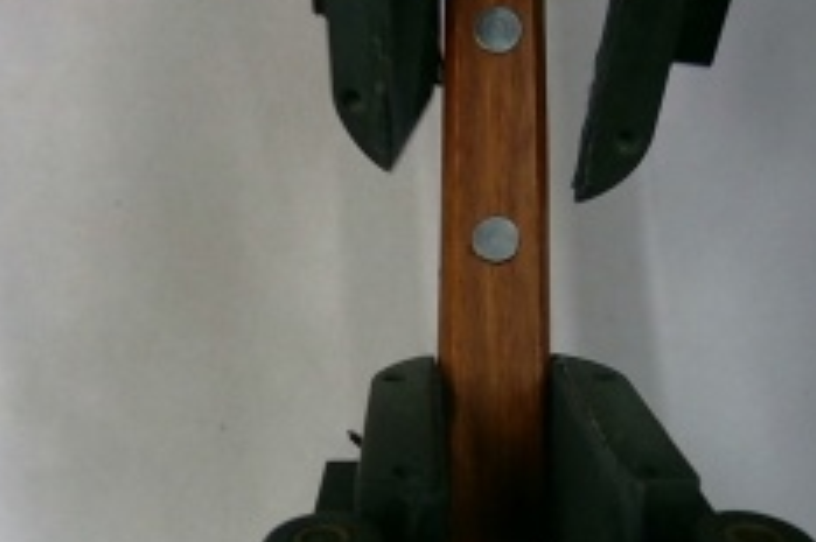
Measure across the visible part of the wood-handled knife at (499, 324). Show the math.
Physical size ≈ 1.2 cm
Edges: (439, 325), (547, 324)
Size in pixels = √((547 - 439)² + (325 - 324)²) = 108 px
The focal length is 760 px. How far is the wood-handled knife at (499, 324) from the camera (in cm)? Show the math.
Distance = focal length × physical size / size in pixels = 760 × 1.2 / 108 = 8.4 cm
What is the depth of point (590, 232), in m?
0.151
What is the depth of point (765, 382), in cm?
14.5
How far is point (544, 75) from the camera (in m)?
0.087
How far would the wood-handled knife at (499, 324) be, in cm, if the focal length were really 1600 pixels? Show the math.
Distance = focal length × physical size / size in pixels = 1600 × 1.2 / 108 = 17.8 cm
